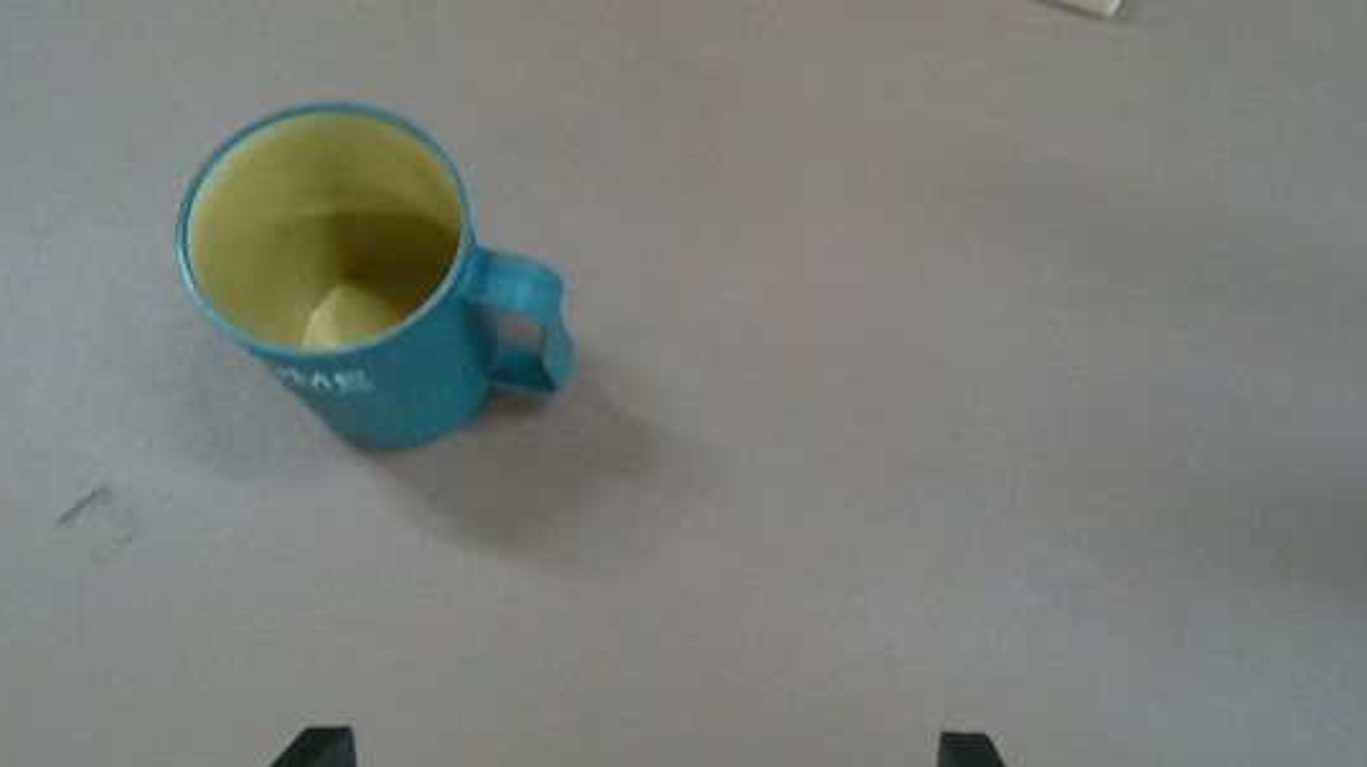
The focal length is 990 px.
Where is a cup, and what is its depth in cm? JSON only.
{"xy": [331, 252], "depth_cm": 35.5}
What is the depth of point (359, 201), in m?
0.33
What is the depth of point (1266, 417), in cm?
38.6
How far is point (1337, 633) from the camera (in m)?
0.36
